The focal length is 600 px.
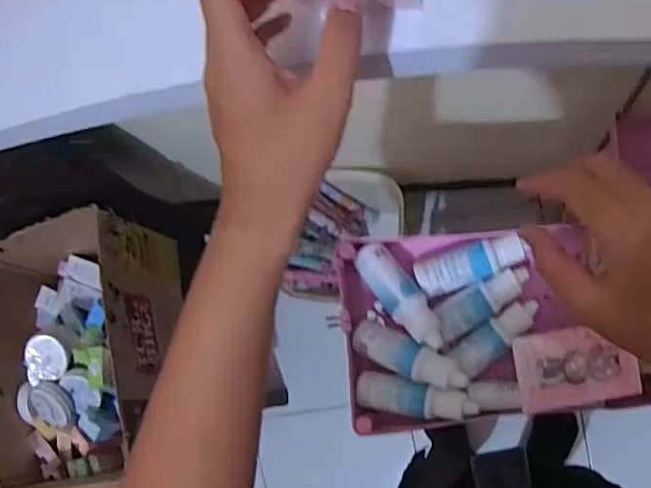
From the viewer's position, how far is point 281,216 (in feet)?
1.009

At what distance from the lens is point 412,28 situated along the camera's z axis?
35.3 cm

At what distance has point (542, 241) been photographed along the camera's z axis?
32.8 cm

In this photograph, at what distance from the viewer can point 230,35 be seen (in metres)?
0.291

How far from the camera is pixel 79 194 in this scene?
86.4 centimetres

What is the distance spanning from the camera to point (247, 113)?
298 mm

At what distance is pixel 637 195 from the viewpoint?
28.7cm
